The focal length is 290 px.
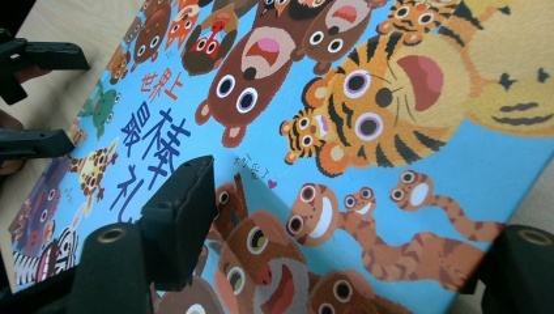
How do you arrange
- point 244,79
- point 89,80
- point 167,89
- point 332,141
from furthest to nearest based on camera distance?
point 89,80
point 167,89
point 244,79
point 332,141

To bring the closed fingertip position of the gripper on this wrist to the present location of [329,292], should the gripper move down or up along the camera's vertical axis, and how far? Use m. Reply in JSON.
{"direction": "down", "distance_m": 0.029}

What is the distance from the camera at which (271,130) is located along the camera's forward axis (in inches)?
3.93

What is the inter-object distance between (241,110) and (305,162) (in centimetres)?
4.2

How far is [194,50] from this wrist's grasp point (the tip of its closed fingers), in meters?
0.106

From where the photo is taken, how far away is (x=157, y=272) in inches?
2.90

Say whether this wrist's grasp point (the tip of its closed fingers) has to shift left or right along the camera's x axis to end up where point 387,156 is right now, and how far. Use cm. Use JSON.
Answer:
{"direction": "right", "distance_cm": 2.0}

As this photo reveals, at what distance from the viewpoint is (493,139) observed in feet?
0.207

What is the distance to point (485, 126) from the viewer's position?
0.211 ft

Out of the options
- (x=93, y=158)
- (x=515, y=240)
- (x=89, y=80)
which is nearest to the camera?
(x=515, y=240)

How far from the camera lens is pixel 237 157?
4.23 inches

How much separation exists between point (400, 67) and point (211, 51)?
0.109 metres

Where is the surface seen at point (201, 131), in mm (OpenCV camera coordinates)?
(-35, -12, 133)

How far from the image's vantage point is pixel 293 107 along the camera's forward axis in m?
0.097

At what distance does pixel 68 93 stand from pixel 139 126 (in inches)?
6.19

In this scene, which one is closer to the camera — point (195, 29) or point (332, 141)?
point (332, 141)

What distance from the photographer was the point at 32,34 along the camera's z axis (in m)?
0.367

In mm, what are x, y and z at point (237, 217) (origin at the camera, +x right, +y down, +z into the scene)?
(-14, 21, 98)

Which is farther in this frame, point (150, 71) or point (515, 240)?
point (150, 71)

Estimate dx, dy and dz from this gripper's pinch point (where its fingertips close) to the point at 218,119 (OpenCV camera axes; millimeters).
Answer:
(-34, -23, 14)

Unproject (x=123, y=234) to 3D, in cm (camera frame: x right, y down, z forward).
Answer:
(-3.6, 1.8, 6.7)

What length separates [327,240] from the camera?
7.8cm

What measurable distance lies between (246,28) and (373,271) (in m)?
0.121

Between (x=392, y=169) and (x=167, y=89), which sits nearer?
(x=392, y=169)

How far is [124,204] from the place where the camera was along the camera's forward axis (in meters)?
0.163

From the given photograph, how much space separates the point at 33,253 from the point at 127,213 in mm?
119
